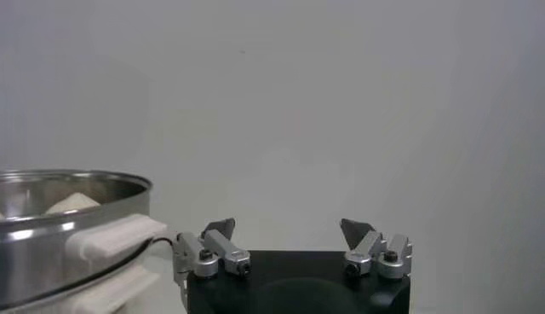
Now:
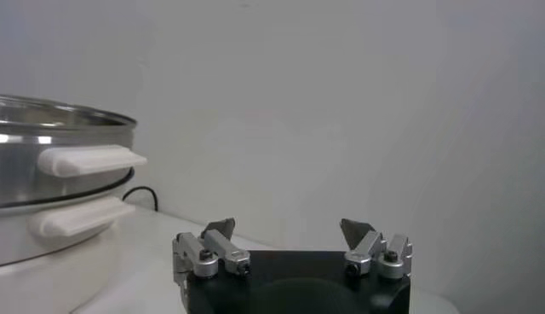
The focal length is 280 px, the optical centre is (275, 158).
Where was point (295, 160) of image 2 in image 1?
[309, 195]
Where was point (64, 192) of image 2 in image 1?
[90, 271]
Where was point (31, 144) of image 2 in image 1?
[56, 233]
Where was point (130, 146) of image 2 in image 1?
[148, 210]
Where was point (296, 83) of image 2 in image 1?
[301, 118]
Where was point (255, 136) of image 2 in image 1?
[266, 174]
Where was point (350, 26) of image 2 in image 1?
[346, 59]
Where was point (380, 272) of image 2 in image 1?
on the gripper
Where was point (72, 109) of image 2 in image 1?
[88, 175]
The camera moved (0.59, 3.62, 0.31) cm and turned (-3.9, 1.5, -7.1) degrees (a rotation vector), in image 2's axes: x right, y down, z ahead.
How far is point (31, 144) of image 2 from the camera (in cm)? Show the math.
Match in image 1: (56, 233)
Lens distortion: small
Without the rotation = (56, 233) rotated by (3.9, -1.5, 7.1) degrees = (40, 186)
Shift in y = 186 - 144 = 42 px
Pixels from centre = 186 - 158 = 28 px
Depth = (focal length * move down - pixels from centre * move ahead) / shift = (280 * 3.62 - 28 * 0.31) / 42 = (1013.6 - 8.68) / 42 = 1004.92 / 42 = 23.9 cm
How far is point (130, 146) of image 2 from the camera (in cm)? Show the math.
Match in image 1: (148, 210)
Lens distortion: small
Without the rotation = (148, 210) rotated by (3.9, -1.5, 7.1) degrees = (136, 175)
Shift in y = 175 - 146 = 29 px
Pixels from centre = 175 - 158 = 17 px
Depth = (focal length * move down - pixels from centre * move ahead) / shift = (280 * 3.62 - 17 * 0.31) / 29 = (1013.6 - 5.27) / 29 = 1008.33 / 29 = 34.8 cm
